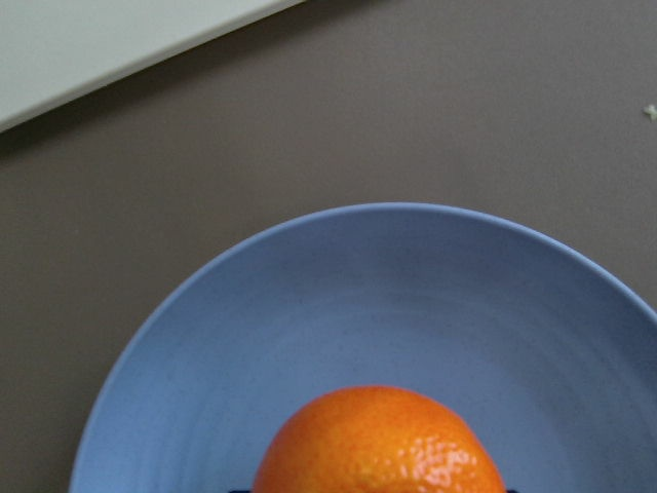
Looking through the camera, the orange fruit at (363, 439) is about 12.8 cm away.
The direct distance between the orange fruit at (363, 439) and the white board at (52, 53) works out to 22.1 cm.
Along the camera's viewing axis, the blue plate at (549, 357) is 17.5 cm out.
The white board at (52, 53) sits 22.3 cm from the camera.
